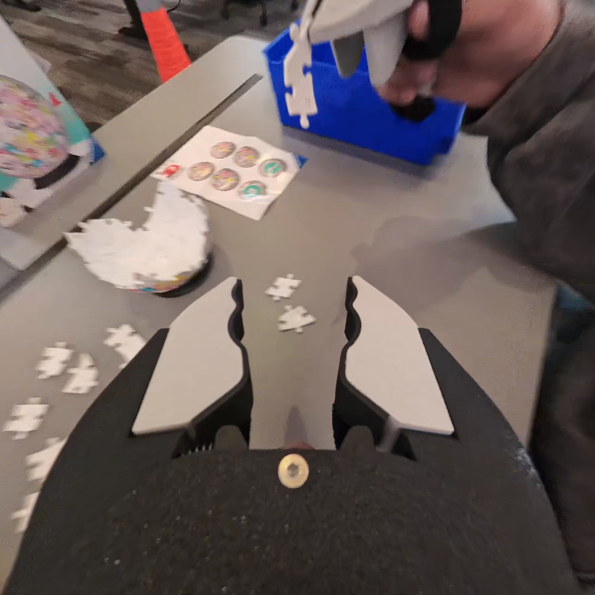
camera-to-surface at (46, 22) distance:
2348 millimeters
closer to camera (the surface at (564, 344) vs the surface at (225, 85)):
the surface at (564, 344)
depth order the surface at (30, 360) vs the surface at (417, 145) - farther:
the surface at (417, 145)
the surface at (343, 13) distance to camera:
126 millimeters
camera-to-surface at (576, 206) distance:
214 millimeters
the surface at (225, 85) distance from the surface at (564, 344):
702 millimeters
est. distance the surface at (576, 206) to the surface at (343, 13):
243 millimeters
